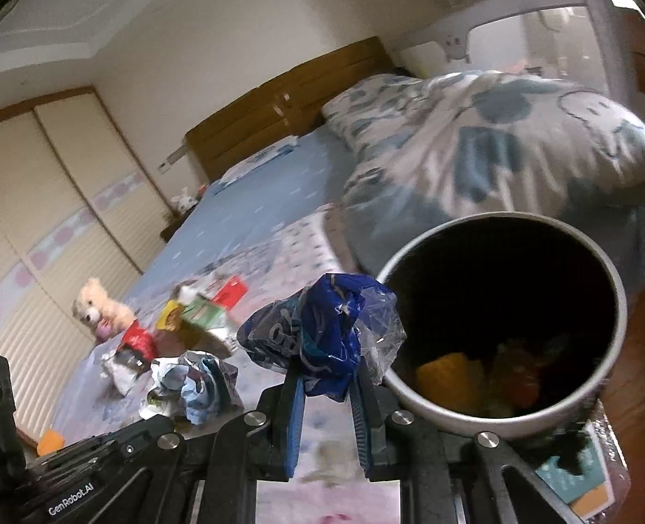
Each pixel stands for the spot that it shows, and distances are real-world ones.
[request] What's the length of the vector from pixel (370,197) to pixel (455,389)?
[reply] 26.8 cm
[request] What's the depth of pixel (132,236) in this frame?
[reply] 195.2 cm
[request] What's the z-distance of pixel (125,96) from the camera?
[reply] 186.1 cm
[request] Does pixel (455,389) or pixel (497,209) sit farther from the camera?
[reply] pixel (497,209)
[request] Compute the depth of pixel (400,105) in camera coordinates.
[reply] 99.3 cm
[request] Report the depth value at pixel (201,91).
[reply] 194.5 cm
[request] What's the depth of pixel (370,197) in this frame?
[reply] 38.8 cm
